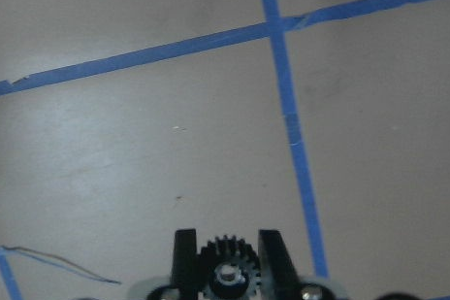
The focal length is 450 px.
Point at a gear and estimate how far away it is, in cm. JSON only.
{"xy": [229, 260], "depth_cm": 14.4}
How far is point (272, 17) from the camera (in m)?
0.302
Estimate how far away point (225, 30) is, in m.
0.305
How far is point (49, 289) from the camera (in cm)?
36.7
